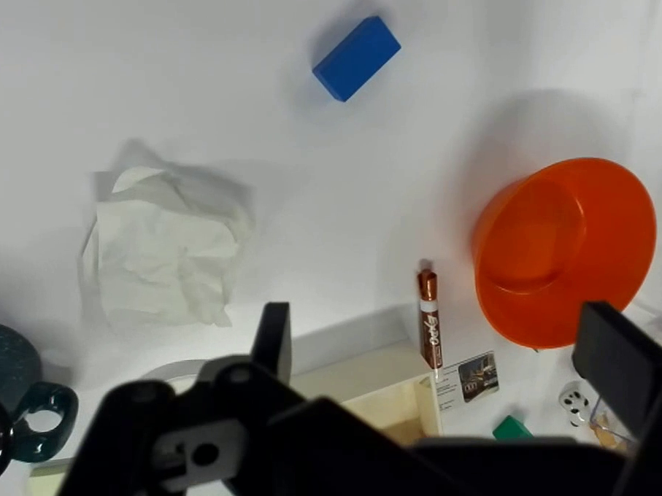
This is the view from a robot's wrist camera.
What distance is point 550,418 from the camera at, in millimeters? 620 millimeters
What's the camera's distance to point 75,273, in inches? 17.4 inches
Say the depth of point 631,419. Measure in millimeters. 131 millimeters
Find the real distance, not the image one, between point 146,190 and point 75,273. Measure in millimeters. 95 millimeters
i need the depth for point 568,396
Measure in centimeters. 60.0 centimeters
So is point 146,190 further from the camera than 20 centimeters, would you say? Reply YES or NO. YES
